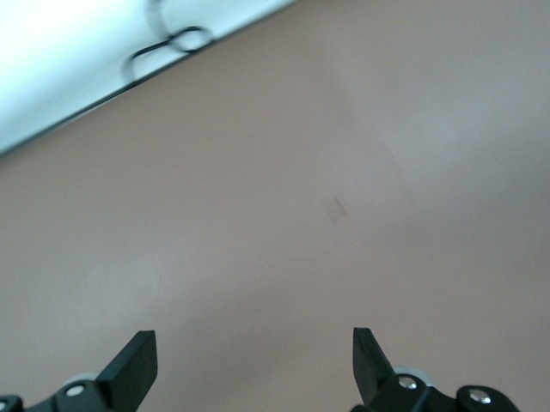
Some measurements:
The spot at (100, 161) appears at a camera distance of 18.4 inches.
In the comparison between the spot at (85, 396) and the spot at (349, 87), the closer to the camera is the spot at (85, 396).
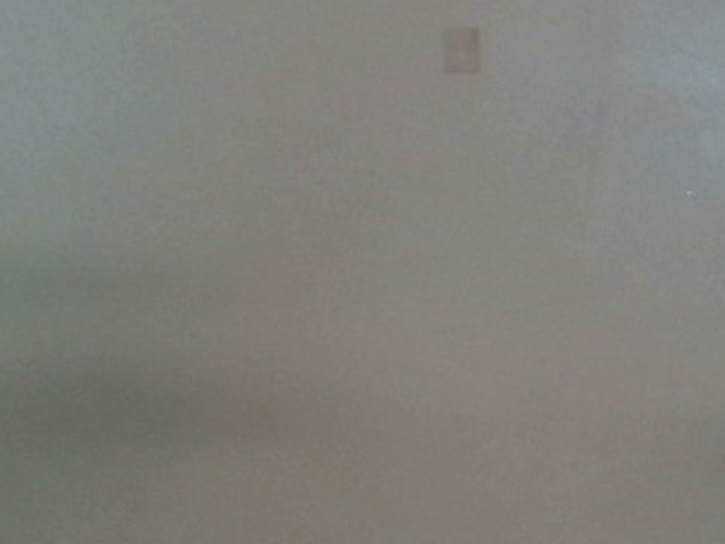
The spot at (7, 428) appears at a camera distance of 23.6 inches.
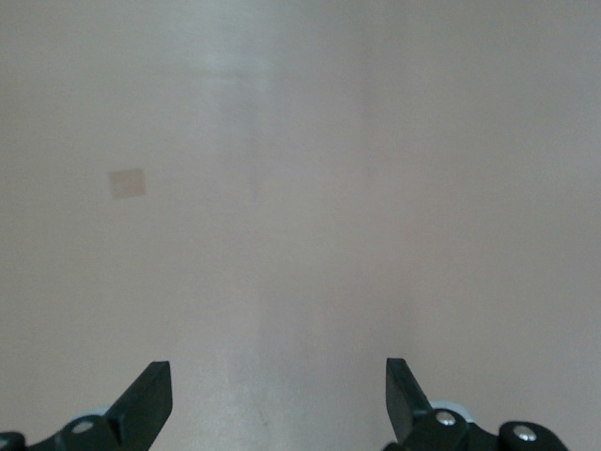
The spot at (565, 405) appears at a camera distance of 13.9 inches.
